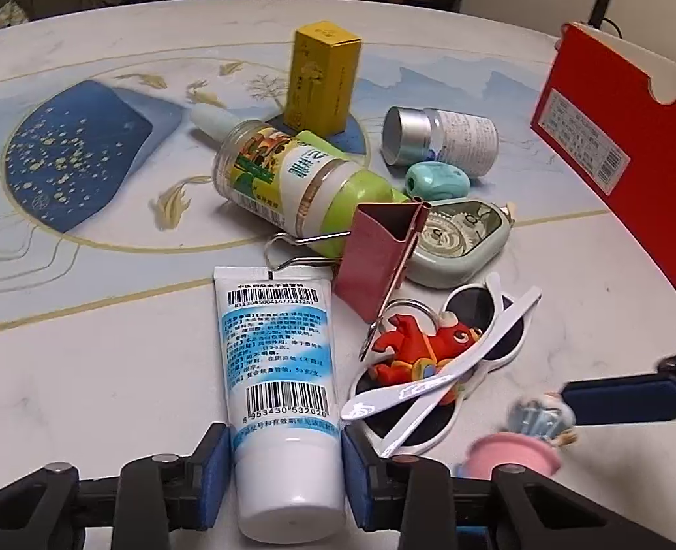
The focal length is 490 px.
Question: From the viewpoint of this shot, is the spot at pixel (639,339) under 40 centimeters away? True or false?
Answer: True

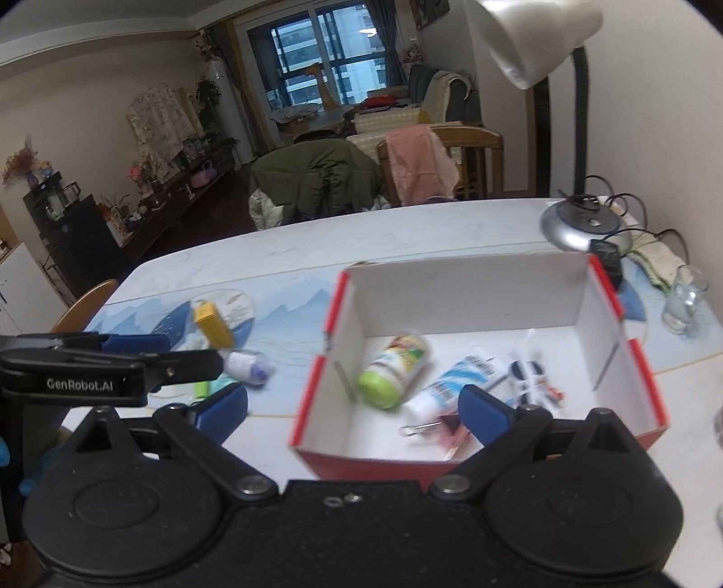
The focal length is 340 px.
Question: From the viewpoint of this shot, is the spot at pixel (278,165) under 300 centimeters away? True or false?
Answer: True

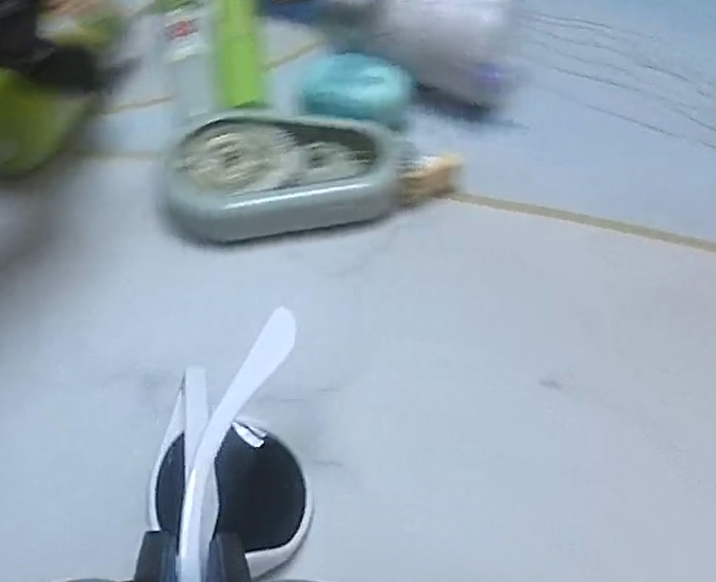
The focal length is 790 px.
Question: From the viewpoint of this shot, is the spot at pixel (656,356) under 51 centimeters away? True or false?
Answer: True

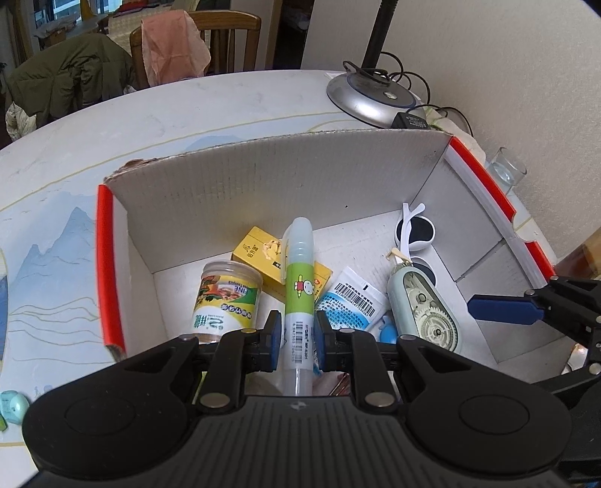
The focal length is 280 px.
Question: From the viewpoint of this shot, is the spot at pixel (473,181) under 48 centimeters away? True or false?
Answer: True

